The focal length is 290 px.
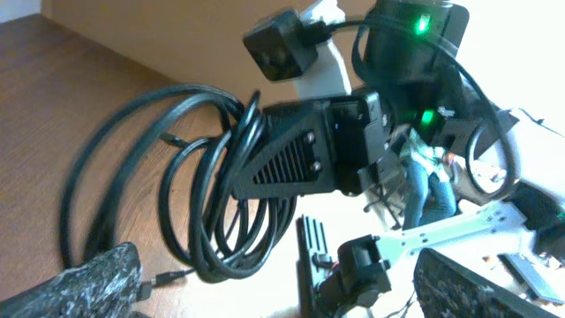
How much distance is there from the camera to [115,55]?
0.761 m

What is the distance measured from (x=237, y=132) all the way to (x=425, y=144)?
18.7cm

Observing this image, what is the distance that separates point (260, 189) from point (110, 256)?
107mm

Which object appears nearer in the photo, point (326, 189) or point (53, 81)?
point (326, 189)

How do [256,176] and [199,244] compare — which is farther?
[256,176]

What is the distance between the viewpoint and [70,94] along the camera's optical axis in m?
0.572

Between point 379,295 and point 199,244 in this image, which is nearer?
point 199,244

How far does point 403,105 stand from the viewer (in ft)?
0.827

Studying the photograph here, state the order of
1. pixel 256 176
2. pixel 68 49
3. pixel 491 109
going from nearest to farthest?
pixel 256 176 → pixel 491 109 → pixel 68 49

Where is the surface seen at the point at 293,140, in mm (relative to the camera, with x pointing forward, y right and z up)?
(189, 7, 12)

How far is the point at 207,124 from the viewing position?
0.752 meters

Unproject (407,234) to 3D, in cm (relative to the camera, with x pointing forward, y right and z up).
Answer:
(43.1, 18.8, -11.3)

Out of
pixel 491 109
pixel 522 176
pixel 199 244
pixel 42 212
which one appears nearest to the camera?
pixel 199 244

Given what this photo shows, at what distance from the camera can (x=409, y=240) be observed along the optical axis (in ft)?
1.389

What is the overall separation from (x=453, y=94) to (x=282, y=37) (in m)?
0.157

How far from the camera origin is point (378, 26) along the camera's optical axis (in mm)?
218

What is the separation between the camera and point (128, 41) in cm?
76.8

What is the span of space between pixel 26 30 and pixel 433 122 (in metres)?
0.852

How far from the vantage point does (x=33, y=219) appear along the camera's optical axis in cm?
37.6

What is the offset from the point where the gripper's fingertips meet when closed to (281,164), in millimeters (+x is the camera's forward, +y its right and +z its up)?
(93, 0, 30)

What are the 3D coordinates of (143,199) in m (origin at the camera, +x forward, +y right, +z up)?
(0.488, -0.239, -0.067)

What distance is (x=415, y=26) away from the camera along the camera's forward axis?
21.0cm

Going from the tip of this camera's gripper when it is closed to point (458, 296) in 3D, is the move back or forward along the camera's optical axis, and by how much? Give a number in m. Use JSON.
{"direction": "back", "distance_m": 0.020}

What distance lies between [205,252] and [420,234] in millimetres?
378

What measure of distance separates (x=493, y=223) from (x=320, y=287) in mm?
287

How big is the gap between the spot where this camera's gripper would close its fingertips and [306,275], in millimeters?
494

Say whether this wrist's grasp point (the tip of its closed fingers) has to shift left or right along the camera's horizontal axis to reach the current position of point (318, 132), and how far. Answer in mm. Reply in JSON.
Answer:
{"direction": "right", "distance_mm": 25}
